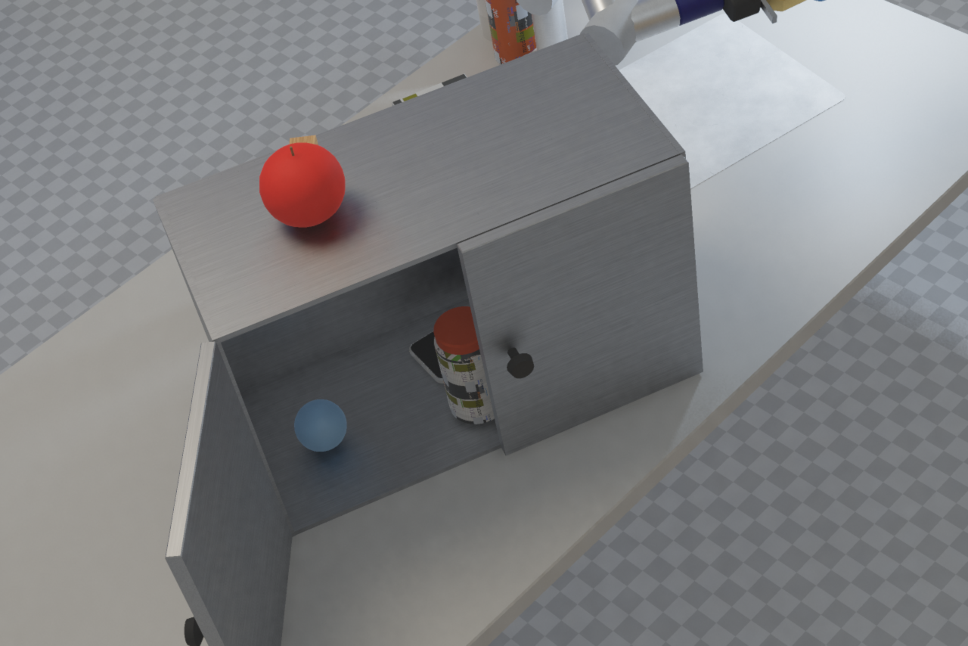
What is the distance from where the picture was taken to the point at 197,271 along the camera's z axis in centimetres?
156.2

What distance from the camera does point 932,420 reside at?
8.074 feet

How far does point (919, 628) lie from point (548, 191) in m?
1.004

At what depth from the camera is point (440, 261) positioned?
185.6 centimetres

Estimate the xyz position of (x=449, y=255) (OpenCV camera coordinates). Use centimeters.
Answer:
(-3.9, -7.7, 185.5)

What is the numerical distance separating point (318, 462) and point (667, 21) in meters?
0.610

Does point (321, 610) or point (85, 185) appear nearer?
point (321, 610)

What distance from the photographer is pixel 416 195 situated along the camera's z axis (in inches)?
62.61

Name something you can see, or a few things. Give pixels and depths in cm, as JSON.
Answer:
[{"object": "ball", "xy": [320, 425], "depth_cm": 174.7}]

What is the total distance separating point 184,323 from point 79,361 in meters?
0.131

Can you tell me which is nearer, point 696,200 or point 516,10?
point 696,200

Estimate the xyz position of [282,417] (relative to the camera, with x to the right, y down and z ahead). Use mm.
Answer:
(-225, 105, 1830)

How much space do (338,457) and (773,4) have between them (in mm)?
683

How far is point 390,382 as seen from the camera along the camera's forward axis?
184.2 centimetres

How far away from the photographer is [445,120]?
5.449 ft

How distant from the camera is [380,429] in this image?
1.797 metres

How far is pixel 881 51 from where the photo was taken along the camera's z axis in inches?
83.32

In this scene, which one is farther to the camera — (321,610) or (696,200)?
(696,200)
